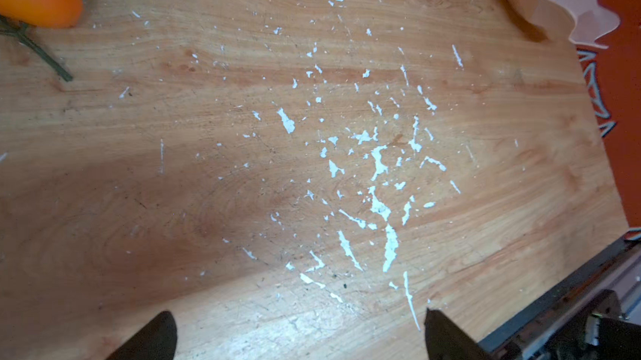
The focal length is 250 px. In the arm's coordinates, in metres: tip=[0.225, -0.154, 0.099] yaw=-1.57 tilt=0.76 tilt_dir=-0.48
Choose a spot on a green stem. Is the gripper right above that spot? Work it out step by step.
Green stem: at (10, 30)
Spot straight below the gripper: (243, 282)
Gap right in the image ≈ -0.136 m
Gap up in the image ≈ 0.134 m
Image right, in the arm's axes = (cos(yaw), sin(yaw)) = (cos(-1.57), sin(-1.57)) = (0.001, -1.000)
Image up, in the arm's axes = (-sin(yaw), cos(yaw)) = (1.000, 0.001)
Move = gap right × image right + gap up × image up = -0.136 × (0.001, -1.000) + 0.134 × (1.000, 0.001) = (0.134, 0.136) m
Target = tip + move = (0.225, -0.154) + (0.134, 0.136) = (0.359, -0.018) m
Distance to move = √(0.134² + 0.136²) = 0.191 m
Lined up (within 0.02 m)? 0.191 ≥ 0.02, so no
